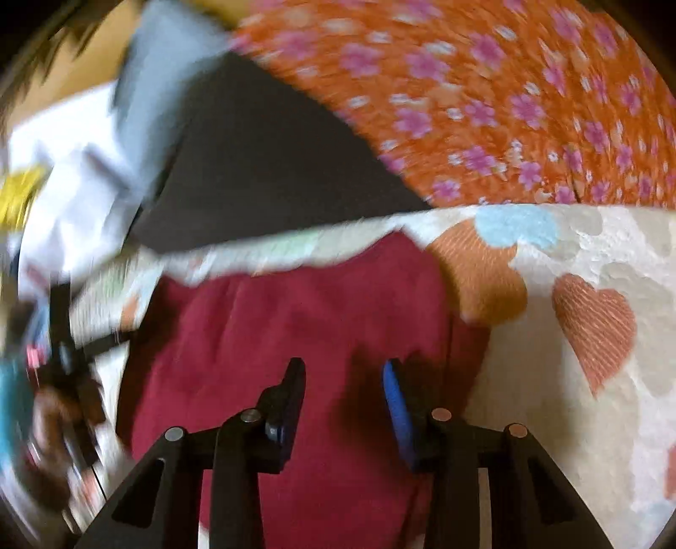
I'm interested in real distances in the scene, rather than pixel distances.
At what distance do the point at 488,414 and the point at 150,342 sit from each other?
34.7cm

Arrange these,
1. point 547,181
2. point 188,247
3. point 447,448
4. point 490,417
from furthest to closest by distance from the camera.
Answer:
point 188,247
point 547,181
point 490,417
point 447,448

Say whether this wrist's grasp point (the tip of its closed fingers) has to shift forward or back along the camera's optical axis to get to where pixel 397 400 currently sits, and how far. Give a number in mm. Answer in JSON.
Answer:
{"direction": "back", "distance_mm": 39}

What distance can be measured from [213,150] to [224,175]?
0.129ft

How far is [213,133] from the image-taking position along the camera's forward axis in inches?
9.62

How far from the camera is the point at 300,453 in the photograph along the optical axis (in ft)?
0.456

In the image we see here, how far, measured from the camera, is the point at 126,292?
445 millimetres

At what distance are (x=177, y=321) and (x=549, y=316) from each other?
359 millimetres

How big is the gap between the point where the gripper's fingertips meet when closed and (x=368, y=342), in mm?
49

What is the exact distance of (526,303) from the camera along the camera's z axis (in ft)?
0.533

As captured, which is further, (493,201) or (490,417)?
(493,201)

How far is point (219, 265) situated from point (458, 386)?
334mm

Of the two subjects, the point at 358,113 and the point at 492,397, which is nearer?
the point at 492,397

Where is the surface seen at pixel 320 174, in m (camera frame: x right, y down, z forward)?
(-0.020, -0.138, 0.263)

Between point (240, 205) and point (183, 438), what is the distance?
0.328 meters

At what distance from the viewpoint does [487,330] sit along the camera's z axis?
0.166 meters

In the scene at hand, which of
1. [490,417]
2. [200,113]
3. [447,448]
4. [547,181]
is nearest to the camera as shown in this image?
[447,448]

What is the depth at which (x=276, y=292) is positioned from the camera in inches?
8.85

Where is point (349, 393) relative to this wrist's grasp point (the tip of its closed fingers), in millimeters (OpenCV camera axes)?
(5, 21, 24)

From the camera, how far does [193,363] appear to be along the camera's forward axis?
0.215 metres

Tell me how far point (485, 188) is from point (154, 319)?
41.0 centimetres

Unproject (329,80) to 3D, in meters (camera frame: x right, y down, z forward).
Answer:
(-0.009, -0.195, 0.171)

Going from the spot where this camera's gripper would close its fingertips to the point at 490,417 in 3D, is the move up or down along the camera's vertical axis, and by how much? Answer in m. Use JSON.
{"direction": "down", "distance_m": 0.039}

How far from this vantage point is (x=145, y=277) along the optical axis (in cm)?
43.7

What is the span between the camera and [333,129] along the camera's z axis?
0.216m

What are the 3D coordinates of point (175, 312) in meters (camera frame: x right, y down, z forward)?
(-0.192, 0.016, 0.264)

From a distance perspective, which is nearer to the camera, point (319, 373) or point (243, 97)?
point (319, 373)
